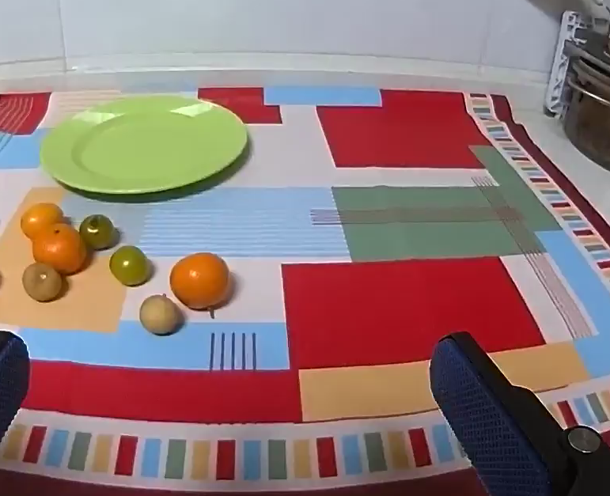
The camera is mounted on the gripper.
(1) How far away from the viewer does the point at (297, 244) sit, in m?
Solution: 0.39 m.
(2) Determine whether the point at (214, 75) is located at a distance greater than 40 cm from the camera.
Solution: Yes.
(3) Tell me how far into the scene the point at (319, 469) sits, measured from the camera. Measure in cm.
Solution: 24 cm.
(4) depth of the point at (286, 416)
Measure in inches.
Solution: 10 in.
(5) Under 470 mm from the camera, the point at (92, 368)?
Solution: Yes.
